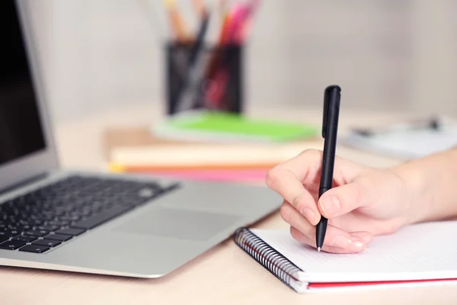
Looking at the black pen located at (x=328, y=149), how wide is it? Tell me briefly. About 1 cm.
Judging by the image, how wide do you think the pencil holder cup located at (x=204, y=78) is? Tell me briefly. Somewhere near 8 cm.
Which is physically bigger? the black pen located at (x=328, y=149) or the green notepad located at (x=231, y=128)
Answer in a sentence. The green notepad is physically larger.
